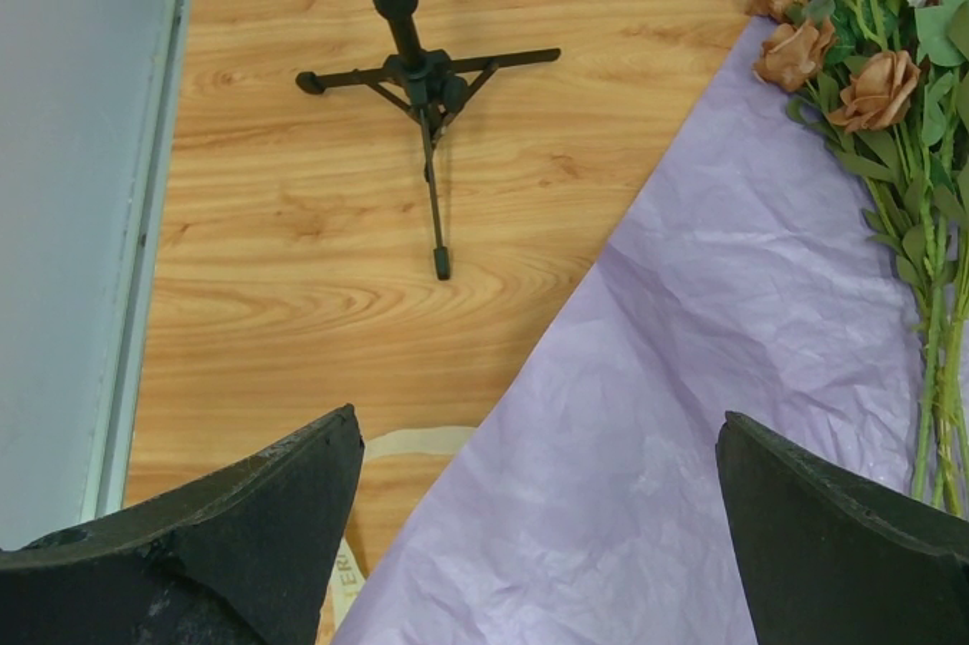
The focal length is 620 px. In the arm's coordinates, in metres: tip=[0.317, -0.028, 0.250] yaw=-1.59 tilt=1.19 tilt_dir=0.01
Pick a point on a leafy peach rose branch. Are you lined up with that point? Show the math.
Leafy peach rose branch: pixel (936, 82)
Where the gripper would land if lowered straight down: (560, 487)
Offset right in the image ≈ 0.224 m
Offset up in the image ≈ 0.232 m
Image right, in the arm's axes = (cos(yaw), sin(yaw)) = (cos(-1.59), sin(-1.59)) = (-0.019, -1.000)
Image up, in the arm's axes = (-sin(yaw), cos(yaw)) = (1.000, -0.019)
Move = offset right × image right + offset up × image up = 0.224 × (-0.019, -1.000) + 0.232 × (1.000, -0.019) = (0.228, -0.228) m
Target = tip + move = (0.317, -0.028) + (0.228, -0.228) = (0.545, -0.256) m
Distance to move = √(0.228² + (-0.228)²) = 0.322 m
Lined up (within 0.02 m)? 0.322 ≥ 0.02, so no
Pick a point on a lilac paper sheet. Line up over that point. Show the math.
Lilac paper sheet: pixel (556, 579)
Where the gripper would land if lowered straight down: (560, 487)
Offset right in the image ≈ -0.002 m
Offset up in the image ≈ -0.045 m
Image right, in the arm's axes = (cos(yaw), sin(yaw)) = (cos(-1.59), sin(-1.59)) = (-0.019, -1.000)
Image up, in the arm's axes = (-sin(yaw), cos(yaw)) = (1.000, -0.019)
Move = offset right × image right + offset up × image up = -0.002 × (-0.019, -1.000) + (-0.045) × (1.000, -0.019) = (-0.045, 0.003) m
Target = tip + move = (0.317, -0.028) + (-0.045, 0.003) = (0.272, -0.025) m
Distance to move = √((-0.045)² + 0.003²) = 0.045 m
Lined up already (within 0.02 m)? 0.045 ≥ 0.02, so no
